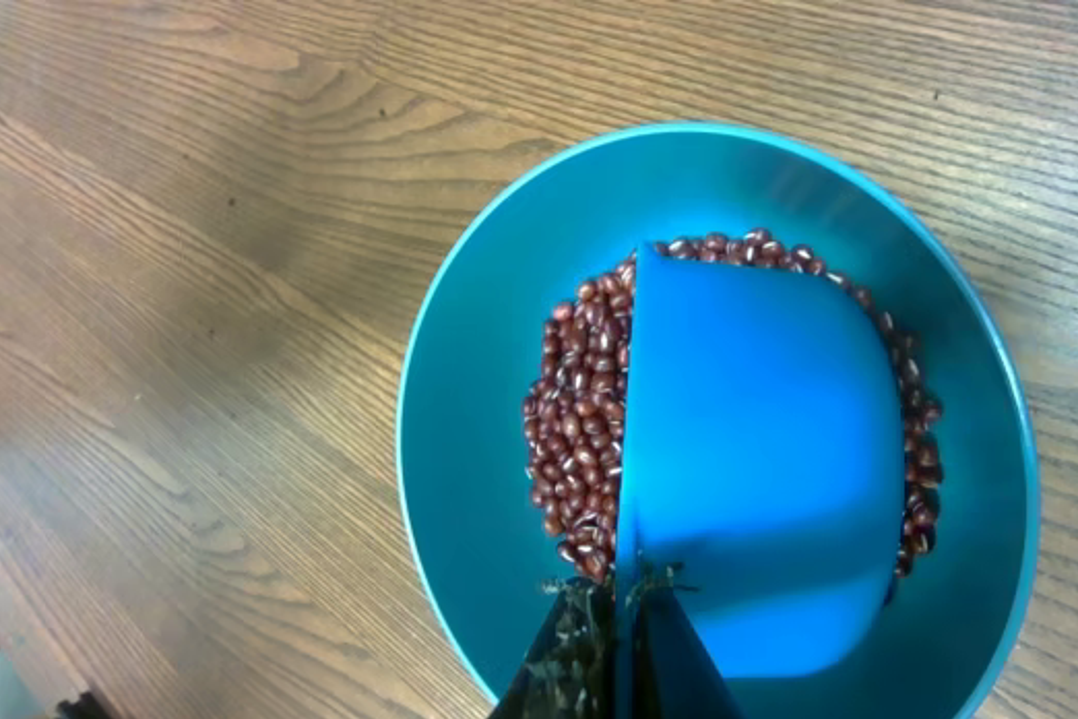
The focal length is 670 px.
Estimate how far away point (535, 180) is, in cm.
17.5
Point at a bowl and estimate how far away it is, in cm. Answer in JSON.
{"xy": [666, 178], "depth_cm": 17.8}
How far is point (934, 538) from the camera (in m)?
0.183
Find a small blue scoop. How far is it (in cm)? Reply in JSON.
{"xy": [761, 457], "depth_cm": 10.2}
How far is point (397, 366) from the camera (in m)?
0.342
